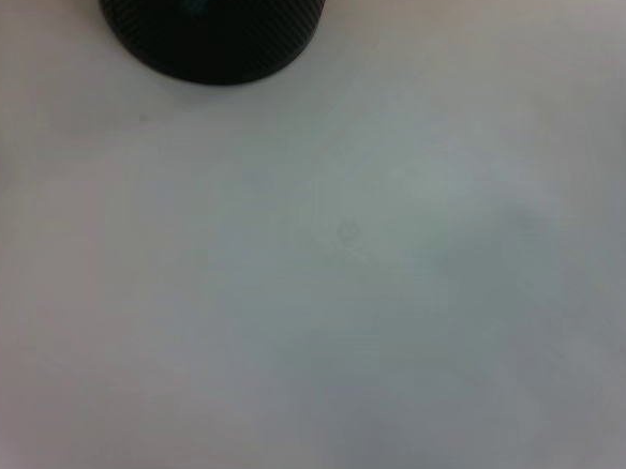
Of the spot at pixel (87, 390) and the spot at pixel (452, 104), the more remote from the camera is the spot at pixel (452, 104).
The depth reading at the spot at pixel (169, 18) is 8 in.
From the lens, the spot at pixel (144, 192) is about 8 in away.
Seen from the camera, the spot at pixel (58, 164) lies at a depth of 8 in.
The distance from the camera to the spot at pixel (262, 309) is 8 in.
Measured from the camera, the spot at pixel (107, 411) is 7 in away.
